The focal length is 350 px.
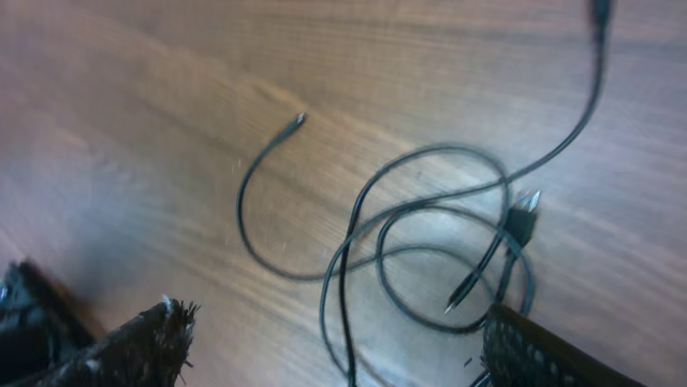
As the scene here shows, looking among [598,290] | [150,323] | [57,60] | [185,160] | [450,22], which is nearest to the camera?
[150,323]

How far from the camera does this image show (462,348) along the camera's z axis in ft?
0.83

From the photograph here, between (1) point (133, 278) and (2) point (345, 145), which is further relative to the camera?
(1) point (133, 278)

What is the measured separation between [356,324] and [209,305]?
0.16 metres

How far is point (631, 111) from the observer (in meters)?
0.22

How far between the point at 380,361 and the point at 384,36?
0.887 feet

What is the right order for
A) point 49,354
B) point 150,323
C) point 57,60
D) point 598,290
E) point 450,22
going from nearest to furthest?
point 150,323 → point 598,290 → point 450,22 → point 49,354 → point 57,60

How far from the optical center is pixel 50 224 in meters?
0.49

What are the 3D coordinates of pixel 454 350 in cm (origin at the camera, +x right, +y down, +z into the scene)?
(8.5, 11.8, 25.6)

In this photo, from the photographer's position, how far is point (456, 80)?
0.883ft

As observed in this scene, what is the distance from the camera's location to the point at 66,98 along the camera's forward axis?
1.616 feet

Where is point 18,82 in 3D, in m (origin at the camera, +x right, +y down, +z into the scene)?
(-0.514, -0.175, 0.551)

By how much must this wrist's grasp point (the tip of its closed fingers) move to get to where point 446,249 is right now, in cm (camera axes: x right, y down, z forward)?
(8.0, 0.9, 16.9)

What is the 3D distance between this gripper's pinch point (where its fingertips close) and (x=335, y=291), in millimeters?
211

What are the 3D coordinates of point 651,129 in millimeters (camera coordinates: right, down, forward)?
(196, -39, 217)

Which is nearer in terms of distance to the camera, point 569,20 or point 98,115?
point 569,20

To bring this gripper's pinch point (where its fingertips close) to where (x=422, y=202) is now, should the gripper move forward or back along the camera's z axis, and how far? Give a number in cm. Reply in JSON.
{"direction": "forward", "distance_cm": 17.9}

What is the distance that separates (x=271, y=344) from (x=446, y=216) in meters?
0.20

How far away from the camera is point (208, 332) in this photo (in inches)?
13.95

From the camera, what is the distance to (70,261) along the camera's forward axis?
462 millimetres

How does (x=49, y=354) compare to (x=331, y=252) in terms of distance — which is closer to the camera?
(x=331, y=252)

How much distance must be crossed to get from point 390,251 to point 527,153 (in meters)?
0.12

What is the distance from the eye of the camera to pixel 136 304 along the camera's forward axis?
1.316 ft

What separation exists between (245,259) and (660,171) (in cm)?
32.8

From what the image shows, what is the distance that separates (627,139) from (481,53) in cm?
11.3

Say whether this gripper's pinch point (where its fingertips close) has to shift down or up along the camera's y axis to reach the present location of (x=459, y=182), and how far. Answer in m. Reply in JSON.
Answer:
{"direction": "up", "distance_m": 0.042}

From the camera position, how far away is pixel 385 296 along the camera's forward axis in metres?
0.28
